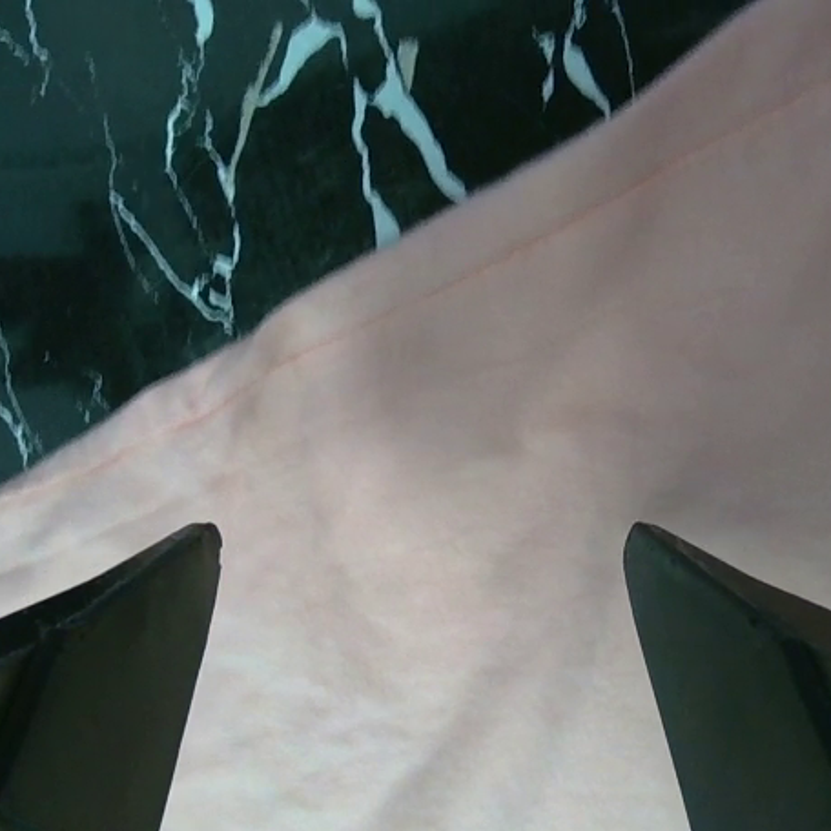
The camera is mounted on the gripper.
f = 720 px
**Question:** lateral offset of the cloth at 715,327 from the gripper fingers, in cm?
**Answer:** 5.6 cm to the right

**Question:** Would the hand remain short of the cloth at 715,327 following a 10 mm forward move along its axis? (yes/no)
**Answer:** yes

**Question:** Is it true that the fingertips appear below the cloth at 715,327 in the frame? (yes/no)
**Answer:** yes

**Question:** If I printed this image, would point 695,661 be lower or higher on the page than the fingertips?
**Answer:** lower

